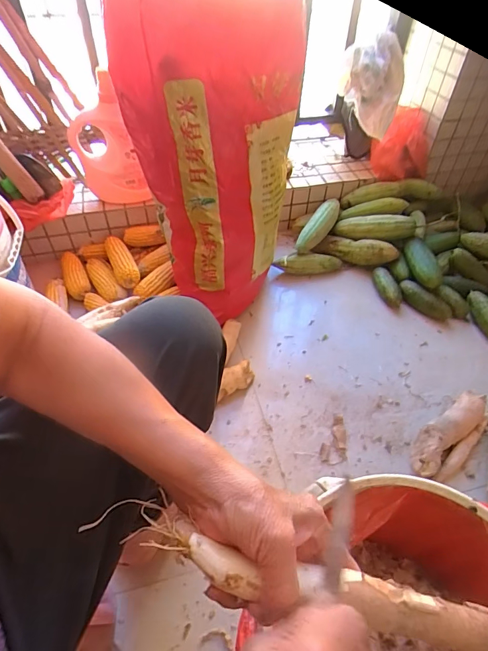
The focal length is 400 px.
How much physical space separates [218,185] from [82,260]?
49.4cm

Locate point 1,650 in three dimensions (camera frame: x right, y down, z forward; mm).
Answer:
(-162, 217, 265)

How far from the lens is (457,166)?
1.269 meters

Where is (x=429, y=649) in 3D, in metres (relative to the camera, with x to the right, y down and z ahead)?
(0.183, 0.320, 0.392)

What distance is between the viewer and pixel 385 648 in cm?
40.4

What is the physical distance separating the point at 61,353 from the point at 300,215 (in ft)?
3.394

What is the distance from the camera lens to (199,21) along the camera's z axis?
0.456 metres

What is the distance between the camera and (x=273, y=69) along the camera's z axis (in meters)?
0.702

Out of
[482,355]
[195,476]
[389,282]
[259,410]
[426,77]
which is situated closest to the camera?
[195,476]

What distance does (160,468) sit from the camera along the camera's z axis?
291 mm

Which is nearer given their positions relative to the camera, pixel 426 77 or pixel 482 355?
pixel 482 355

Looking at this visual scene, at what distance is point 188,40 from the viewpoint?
52.4cm

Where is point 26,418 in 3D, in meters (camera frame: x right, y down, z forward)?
(-0.182, 0.078, 0.332)

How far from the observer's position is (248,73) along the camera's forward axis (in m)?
0.697

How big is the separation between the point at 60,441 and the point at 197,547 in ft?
0.469

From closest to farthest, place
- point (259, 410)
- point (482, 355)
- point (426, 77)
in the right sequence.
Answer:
point (259, 410), point (482, 355), point (426, 77)

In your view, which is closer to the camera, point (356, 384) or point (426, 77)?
point (356, 384)

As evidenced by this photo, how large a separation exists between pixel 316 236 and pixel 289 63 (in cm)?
46.6

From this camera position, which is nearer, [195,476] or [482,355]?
[195,476]

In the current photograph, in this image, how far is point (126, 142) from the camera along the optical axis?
890 millimetres

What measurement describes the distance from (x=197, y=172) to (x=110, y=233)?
0.405m

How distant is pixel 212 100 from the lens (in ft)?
2.100

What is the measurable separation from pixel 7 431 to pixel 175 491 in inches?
6.05
